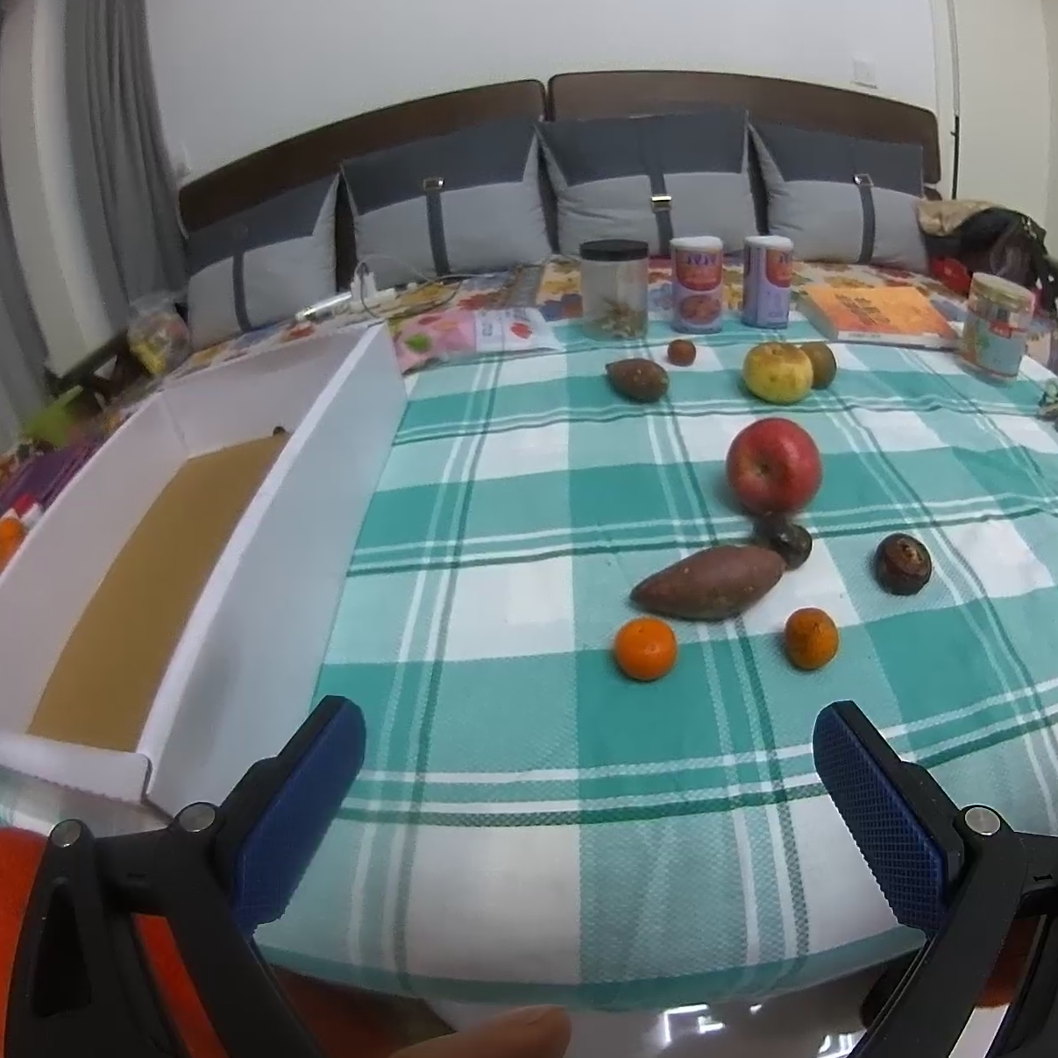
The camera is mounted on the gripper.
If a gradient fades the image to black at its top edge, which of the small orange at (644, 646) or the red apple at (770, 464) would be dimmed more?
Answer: The red apple.
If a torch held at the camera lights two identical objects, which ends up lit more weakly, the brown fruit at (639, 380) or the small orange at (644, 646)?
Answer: The brown fruit.
